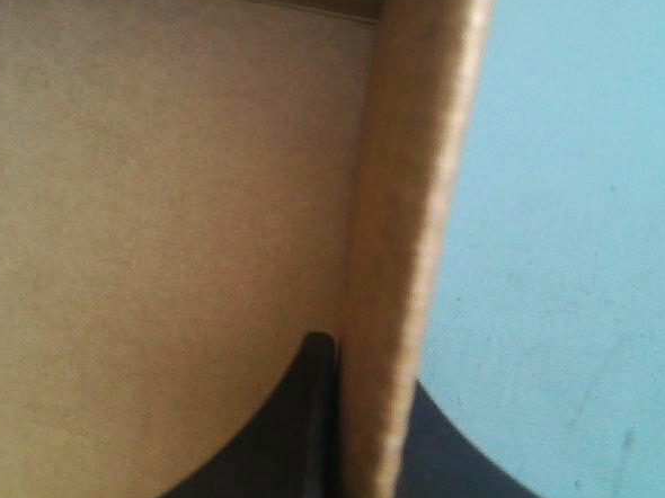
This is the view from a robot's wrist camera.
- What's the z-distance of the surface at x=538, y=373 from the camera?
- About 30.8 centimeters.
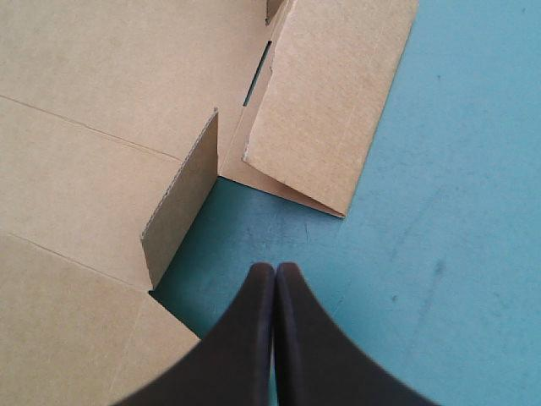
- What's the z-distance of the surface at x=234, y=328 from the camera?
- About 8.3 centimeters.
